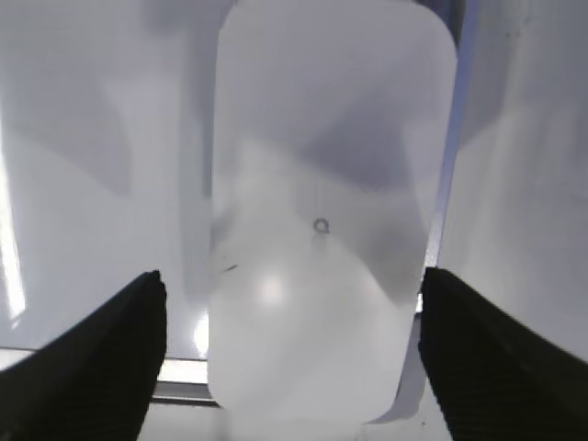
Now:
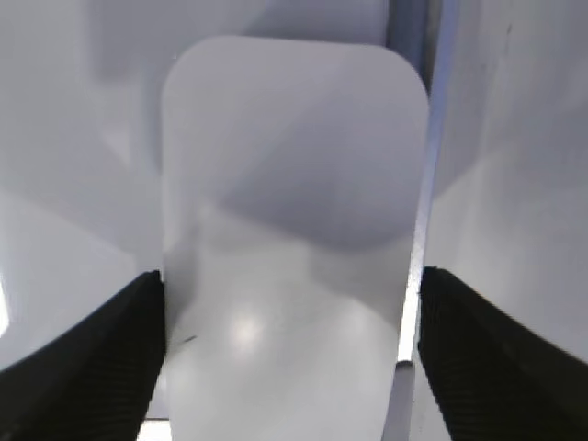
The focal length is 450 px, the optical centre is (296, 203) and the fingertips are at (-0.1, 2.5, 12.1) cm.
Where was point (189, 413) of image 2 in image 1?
[222, 352]
